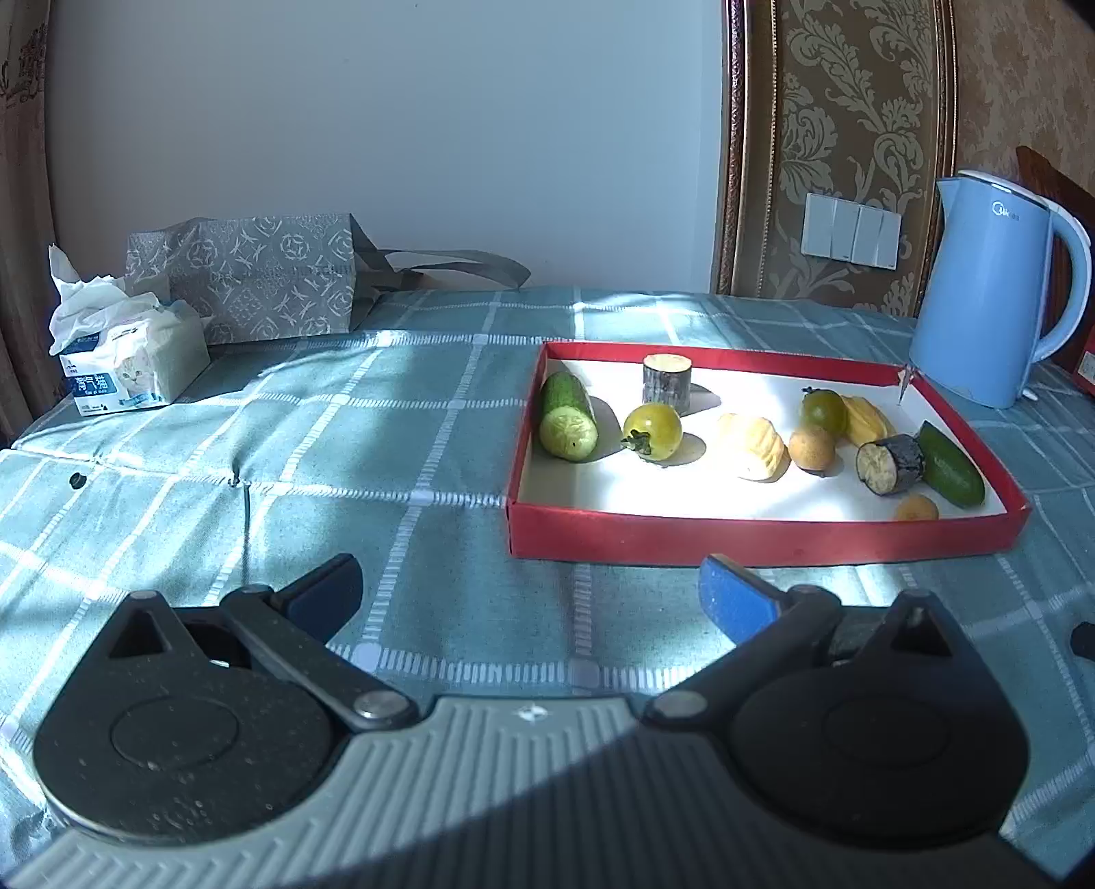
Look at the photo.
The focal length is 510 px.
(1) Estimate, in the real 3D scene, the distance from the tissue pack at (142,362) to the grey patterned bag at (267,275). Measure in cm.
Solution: ~16.0 centimeters
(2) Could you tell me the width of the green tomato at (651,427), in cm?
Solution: ~3.4 centimeters
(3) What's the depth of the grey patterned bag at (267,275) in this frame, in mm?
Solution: ~447 millimeters
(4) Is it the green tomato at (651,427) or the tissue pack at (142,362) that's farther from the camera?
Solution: The tissue pack
